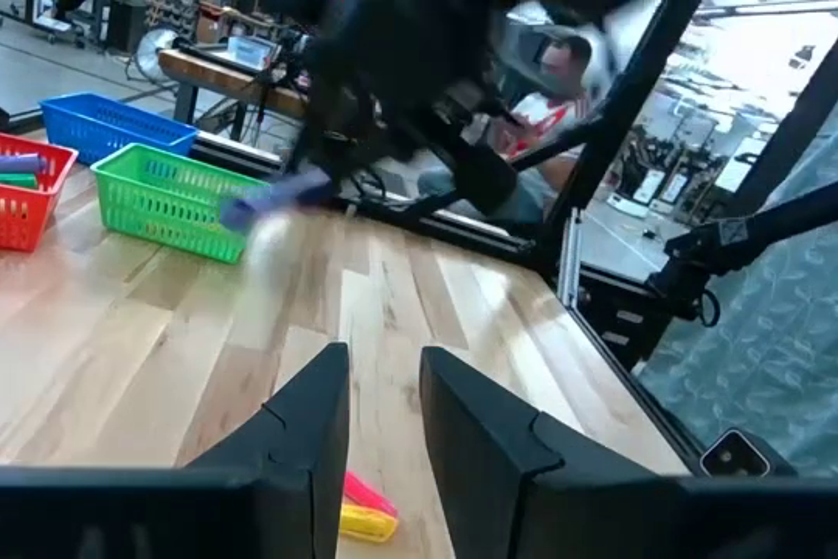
<question>how about the yellow marker at (370,525), up or down from the tool axis in the gripper cam? Tell me briefly.</question>
<answer>I'd say down.</answer>
<question>how about the pink marker at (360,491), up or down from the tool axis in the gripper cam? Tell me briefly.</question>
<answer>I'd say down.</answer>
<question>Going 8cm along the direction the fingers point: short of the yellow marker at (370,525) still? True or false?</question>
<answer>true</answer>
